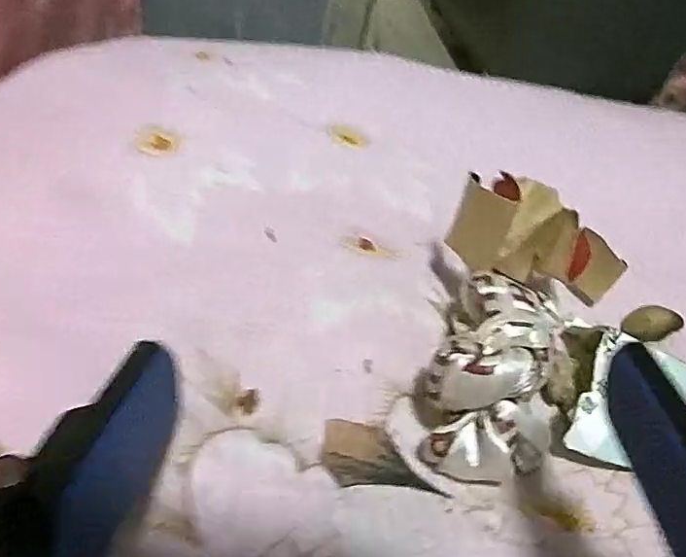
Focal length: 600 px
Q1. What's the distance to point column 442, row 47 from the camera position? No need to be exact.
A1. About 129cm.

Q2. Point column 473, row 128: less than 40cm from camera?
A2. Yep.

Q3. What's the z-distance of point column 455, row 297 from the camera? No need to be exact.
A3. About 18cm.

Q4. Am I right that point column 111, row 135 is closer to the camera than point column 674, row 234, or not?
A4. Yep.

Q5. If I'm looking through this camera, how far away is point column 360, row 346? No need to be exact.
A5. About 16cm.

Q6. Estimate the distance from the camera to point column 211, row 61. No need to be exact.
A6. About 22cm.

Q7. In the actual world, point column 360, row 346 is how far from point column 455, row 297? No need to be exact.
A7. About 4cm.

